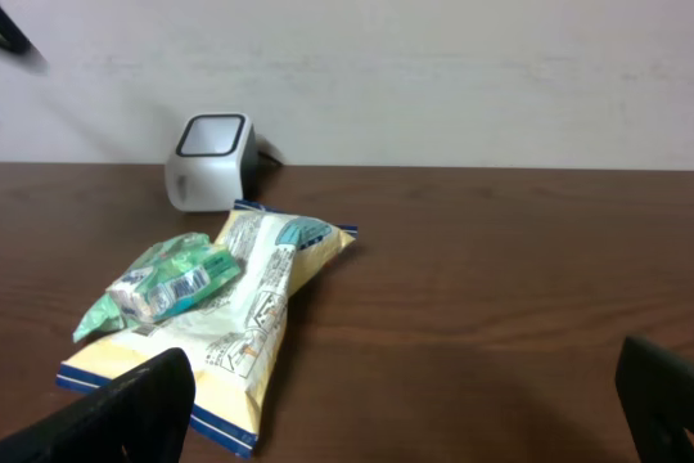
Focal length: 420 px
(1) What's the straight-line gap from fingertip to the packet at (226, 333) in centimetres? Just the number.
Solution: 20.9
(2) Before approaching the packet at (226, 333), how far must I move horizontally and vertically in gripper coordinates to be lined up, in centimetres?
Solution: left by 11.1, down by 10.2
